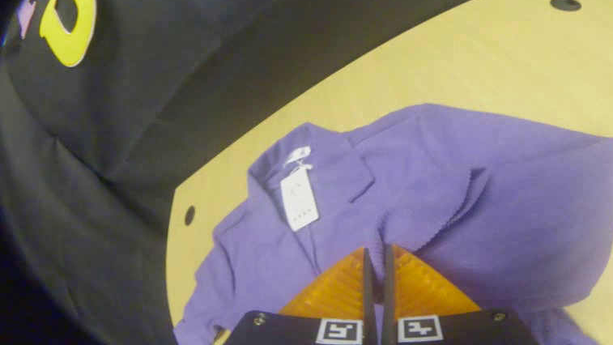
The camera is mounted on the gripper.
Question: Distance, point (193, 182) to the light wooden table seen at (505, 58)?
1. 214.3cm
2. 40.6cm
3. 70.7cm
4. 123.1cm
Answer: 3.

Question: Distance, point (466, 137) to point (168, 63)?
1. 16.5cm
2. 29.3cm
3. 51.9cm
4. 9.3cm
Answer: 3.

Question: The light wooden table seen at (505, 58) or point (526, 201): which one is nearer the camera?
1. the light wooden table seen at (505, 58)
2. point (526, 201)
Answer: 2.

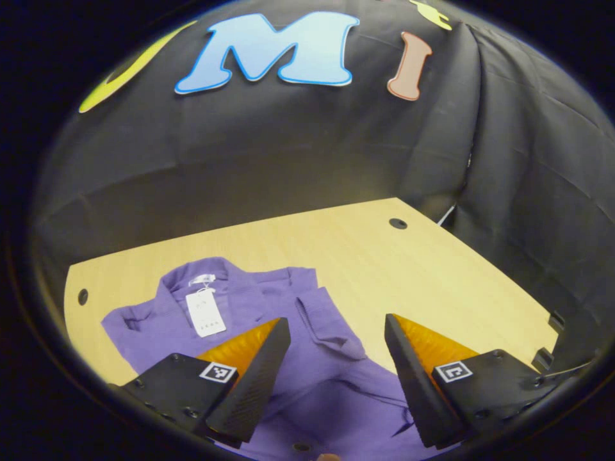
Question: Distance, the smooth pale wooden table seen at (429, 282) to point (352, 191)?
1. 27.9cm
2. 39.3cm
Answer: 2.

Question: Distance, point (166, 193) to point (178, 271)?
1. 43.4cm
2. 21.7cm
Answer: 2.

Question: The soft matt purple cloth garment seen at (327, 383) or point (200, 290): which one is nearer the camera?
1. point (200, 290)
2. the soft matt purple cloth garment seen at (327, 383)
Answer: 2.

